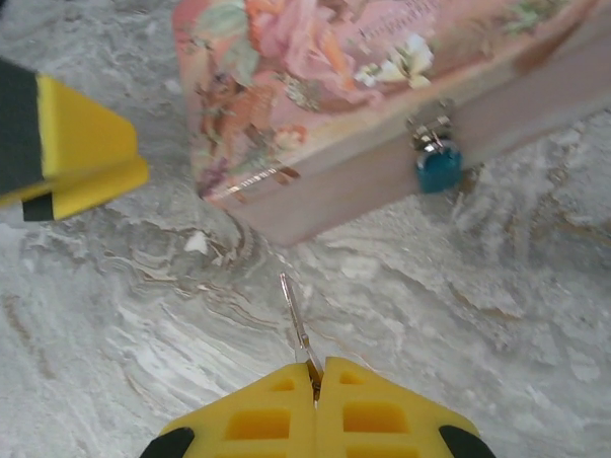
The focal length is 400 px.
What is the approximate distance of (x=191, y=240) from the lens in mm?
312

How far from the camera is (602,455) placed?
17.2 cm

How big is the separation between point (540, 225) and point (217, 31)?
0.740ft

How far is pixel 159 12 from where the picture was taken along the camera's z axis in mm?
454

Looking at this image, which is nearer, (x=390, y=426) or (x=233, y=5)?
(x=390, y=426)

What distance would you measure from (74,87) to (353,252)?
1.368ft

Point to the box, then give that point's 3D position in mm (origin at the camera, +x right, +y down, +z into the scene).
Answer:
(290, 123), at (-8, -53, 200)

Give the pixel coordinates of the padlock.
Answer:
(438,165)

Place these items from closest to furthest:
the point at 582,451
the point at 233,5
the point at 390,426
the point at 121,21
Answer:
the point at 390,426
the point at 582,451
the point at 233,5
the point at 121,21

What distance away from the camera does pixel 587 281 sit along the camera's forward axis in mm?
197

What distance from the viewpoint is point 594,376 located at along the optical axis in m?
0.18

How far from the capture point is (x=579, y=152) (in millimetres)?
221

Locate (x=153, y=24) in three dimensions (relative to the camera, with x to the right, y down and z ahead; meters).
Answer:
(-0.172, -0.231, 0.449)

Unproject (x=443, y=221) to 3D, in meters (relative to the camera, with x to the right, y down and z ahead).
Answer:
(0.083, -0.005, 0.238)

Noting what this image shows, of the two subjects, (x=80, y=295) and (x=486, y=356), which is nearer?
(x=486, y=356)

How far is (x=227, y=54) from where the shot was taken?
0.786 feet

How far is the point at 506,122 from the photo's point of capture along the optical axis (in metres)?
0.21

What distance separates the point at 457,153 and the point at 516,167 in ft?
0.18

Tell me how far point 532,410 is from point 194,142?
0.22 metres

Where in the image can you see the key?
(296, 316)
